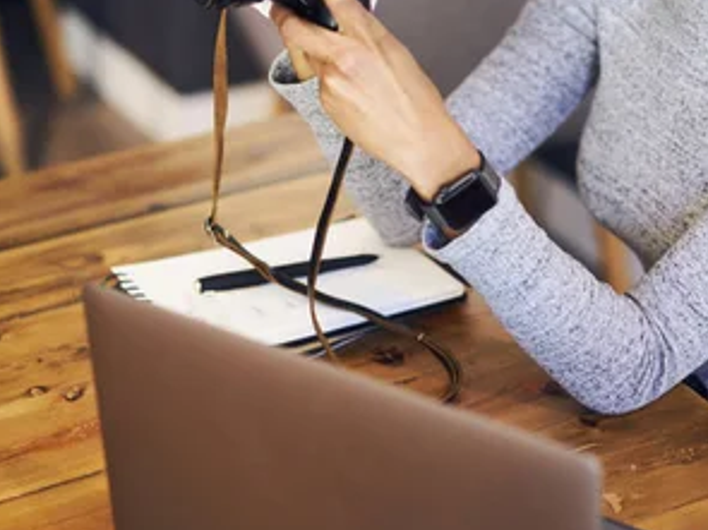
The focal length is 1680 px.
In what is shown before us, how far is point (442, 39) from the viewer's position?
2337 millimetres

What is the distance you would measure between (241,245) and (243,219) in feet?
0.34

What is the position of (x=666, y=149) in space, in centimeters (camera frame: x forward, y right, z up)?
(144, 27, 10)

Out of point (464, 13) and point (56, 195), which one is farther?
point (464, 13)

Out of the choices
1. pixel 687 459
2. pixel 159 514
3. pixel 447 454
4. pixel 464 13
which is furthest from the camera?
pixel 464 13

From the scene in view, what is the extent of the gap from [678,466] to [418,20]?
1.23 metres

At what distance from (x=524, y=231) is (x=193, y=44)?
6.79 ft

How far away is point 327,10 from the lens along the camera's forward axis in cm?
118

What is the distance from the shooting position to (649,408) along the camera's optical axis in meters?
1.26

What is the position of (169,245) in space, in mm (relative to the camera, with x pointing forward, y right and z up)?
(1475, -162, 17)

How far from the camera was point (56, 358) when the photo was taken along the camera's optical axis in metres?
1.32

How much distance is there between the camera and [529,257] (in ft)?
3.93

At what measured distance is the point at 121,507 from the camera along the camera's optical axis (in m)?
1.04

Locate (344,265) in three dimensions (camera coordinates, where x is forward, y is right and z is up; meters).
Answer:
(1.40, -0.01, 0.00)

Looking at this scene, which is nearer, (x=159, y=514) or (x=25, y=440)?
(x=159, y=514)

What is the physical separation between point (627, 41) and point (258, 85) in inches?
71.8

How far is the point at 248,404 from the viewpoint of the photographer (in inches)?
36.0

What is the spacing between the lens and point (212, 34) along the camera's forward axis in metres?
3.19

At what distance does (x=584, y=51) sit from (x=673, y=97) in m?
0.15

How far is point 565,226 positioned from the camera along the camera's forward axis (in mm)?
2929

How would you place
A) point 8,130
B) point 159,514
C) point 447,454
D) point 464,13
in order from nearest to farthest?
point 447,454
point 159,514
point 464,13
point 8,130

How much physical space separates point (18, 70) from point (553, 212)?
1335 mm

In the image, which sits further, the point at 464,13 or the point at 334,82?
the point at 464,13
